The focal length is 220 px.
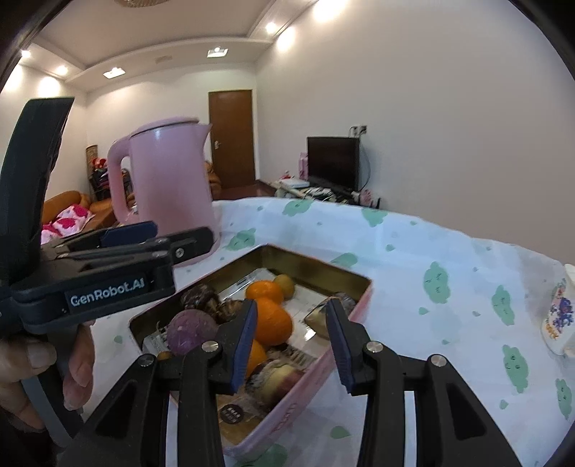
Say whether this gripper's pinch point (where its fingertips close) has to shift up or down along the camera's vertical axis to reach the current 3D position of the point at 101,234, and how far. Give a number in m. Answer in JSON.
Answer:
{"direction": "up", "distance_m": 0.047}

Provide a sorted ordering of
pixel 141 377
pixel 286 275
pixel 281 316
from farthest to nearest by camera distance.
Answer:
pixel 286 275, pixel 281 316, pixel 141 377

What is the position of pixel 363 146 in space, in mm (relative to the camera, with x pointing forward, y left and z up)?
(1603, -594, 829)

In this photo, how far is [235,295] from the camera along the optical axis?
0.25 meters

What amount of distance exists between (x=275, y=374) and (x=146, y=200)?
0.976ft

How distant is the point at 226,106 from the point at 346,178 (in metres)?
3.28

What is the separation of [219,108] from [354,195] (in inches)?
138.03

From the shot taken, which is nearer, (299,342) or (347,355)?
(347,355)

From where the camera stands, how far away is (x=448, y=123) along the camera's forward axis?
890 mm

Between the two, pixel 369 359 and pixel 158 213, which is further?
pixel 158 213

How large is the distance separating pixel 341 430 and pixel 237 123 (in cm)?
455.8

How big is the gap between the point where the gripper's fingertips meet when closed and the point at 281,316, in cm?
5.8

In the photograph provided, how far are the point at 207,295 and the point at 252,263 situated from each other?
90mm

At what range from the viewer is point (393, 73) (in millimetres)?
1076

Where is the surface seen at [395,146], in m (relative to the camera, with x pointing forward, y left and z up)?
(1.319, -0.741, 0.721)

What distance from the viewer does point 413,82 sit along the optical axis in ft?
3.19

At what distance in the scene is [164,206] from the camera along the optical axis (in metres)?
0.28

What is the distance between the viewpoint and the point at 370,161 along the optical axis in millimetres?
1581

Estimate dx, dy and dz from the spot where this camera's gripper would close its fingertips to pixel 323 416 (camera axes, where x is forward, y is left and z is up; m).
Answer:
(0.000, -0.024, -0.091)

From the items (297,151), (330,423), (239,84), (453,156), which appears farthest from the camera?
(239,84)

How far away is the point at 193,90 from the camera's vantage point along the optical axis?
10.234 feet

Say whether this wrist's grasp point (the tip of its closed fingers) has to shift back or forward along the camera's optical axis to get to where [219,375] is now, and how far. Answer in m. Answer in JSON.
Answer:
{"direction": "back", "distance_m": 0.064}

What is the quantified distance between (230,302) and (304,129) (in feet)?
8.54

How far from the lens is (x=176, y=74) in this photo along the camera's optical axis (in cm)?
282.5

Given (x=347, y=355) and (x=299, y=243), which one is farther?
(x=299, y=243)

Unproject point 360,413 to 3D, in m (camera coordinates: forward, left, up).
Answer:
(0.128, -0.053, -0.127)

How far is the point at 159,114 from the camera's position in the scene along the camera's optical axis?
9.999ft
